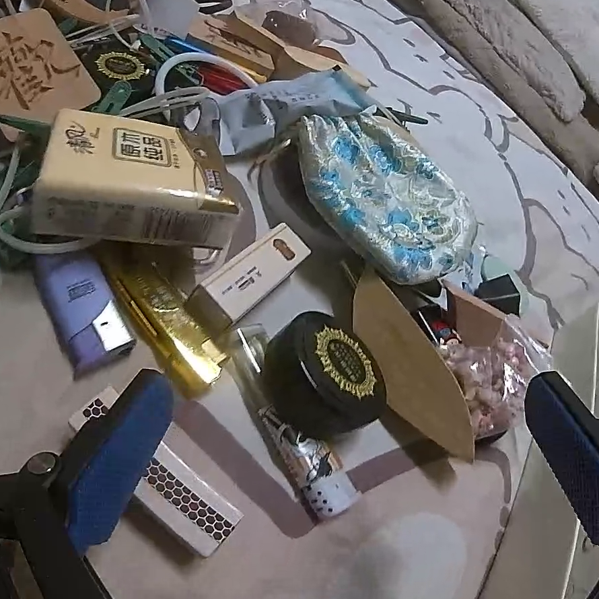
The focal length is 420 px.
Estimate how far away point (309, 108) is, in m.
0.218
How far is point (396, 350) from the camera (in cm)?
17.3
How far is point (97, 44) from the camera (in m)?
0.191
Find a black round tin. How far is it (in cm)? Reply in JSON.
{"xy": [323, 379], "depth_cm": 13.4}
